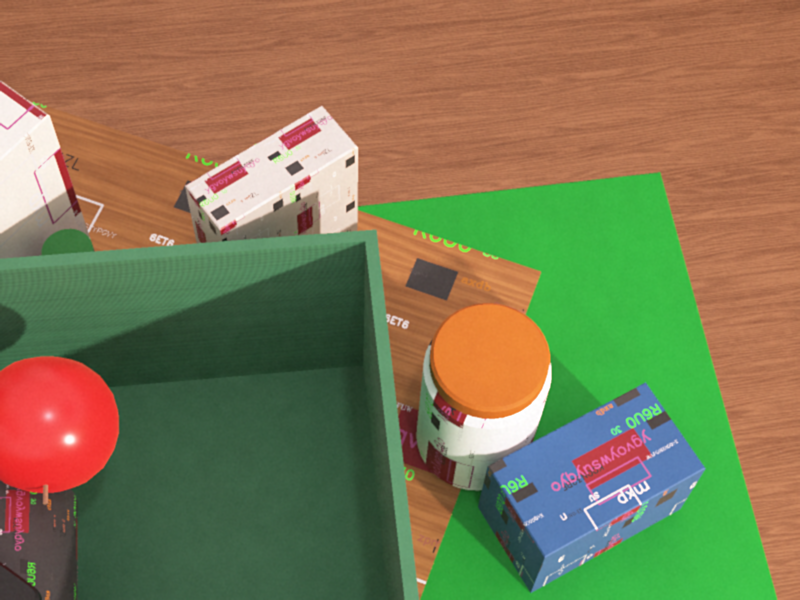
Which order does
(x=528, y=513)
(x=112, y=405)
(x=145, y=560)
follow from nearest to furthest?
(x=112, y=405)
(x=528, y=513)
(x=145, y=560)

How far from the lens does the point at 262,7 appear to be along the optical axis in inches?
88.57

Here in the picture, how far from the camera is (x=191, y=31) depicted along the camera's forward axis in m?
2.224

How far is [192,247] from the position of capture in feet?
2.588

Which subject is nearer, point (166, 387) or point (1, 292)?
point (1, 292)

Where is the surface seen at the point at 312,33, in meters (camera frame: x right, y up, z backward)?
(-0.138, 0.420, -2.229)

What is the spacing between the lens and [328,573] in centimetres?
87.7

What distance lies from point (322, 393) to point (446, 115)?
4.218 ft

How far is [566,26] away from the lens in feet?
7.381

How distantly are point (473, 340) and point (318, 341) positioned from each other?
0.130 meters

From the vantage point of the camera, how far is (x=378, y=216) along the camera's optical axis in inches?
39.36

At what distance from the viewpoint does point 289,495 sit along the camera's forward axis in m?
0.899

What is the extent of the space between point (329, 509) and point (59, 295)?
0.219 m

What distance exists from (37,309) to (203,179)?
12.5 cm

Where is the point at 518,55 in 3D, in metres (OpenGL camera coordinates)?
(0.186, 0.384, -2.221)

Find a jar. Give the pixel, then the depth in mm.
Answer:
(481,391), 798 mm

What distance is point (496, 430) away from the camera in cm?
81.2

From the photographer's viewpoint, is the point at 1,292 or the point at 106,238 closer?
the point at 1,292
